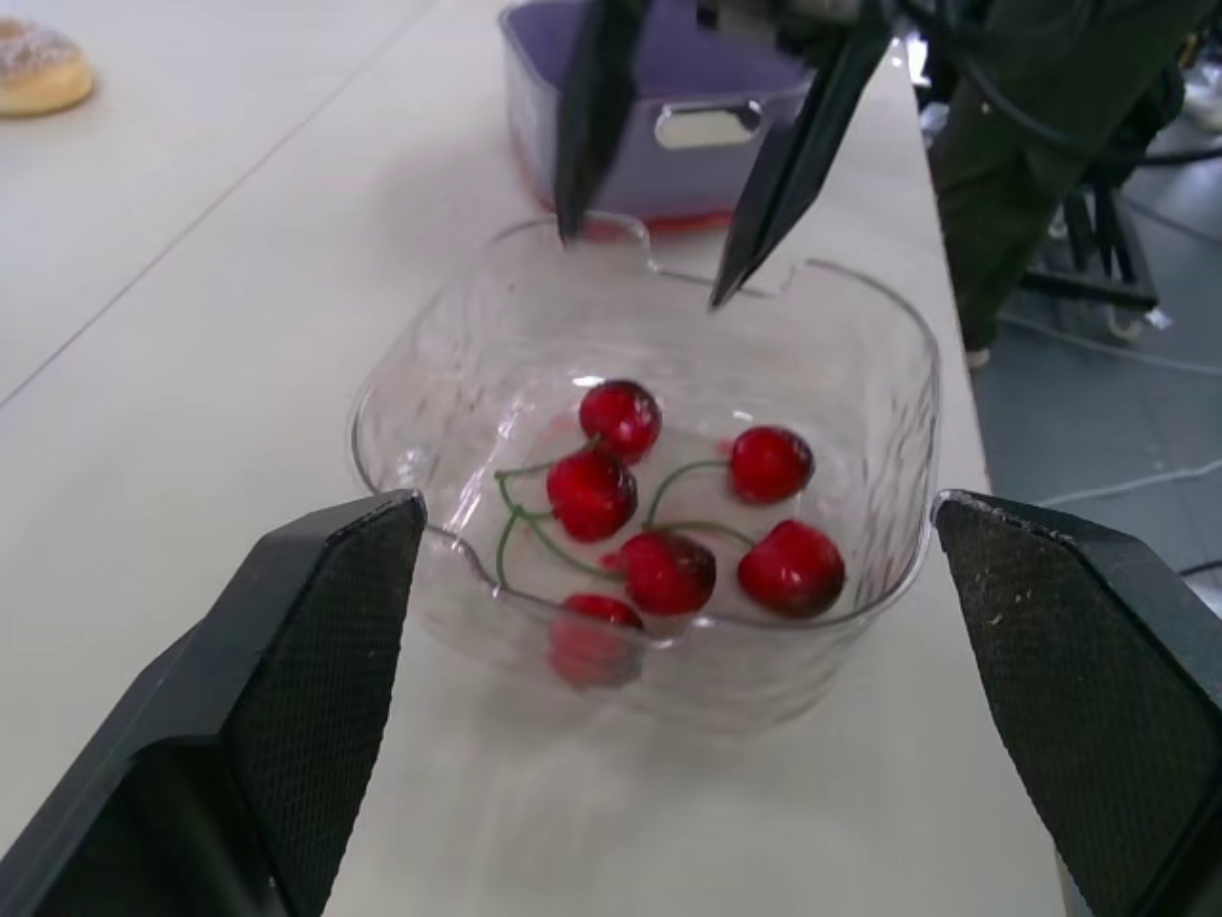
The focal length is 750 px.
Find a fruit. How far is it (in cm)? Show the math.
Position in the image: (621, 415)
Edge pixels: (592, 389), (650, 447)
Span in the image = √((650 - 592)² + (447 - 389)²) = 82 px
True span ≈ 3.2 cm
Depth = focal length · true span / span in the image = 750 · 3.2 / 82 = 29.3 cm
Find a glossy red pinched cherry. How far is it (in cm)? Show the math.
Position in the image: (791, 572)
Edge pixels: (763, 541), (828, 606)
Span in the image = √((828 - 763)² + (606 - 541)²) = 92 px
True span ≈ 2.8 cm
Depth = focal length · true span / span in the image = 750 · 2.8 / 92 = 22.8 cm
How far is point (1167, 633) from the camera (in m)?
0.062
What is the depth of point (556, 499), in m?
0.258
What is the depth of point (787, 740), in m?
0.211
